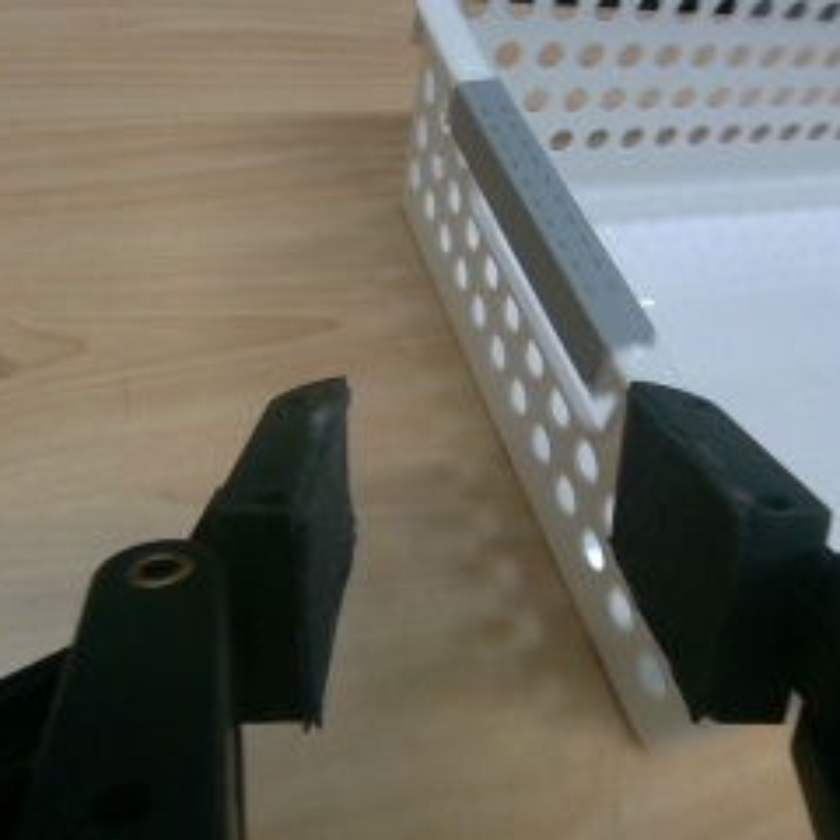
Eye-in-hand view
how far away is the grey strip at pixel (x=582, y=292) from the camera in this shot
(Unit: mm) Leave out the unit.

137

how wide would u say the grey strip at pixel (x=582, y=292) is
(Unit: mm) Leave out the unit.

14

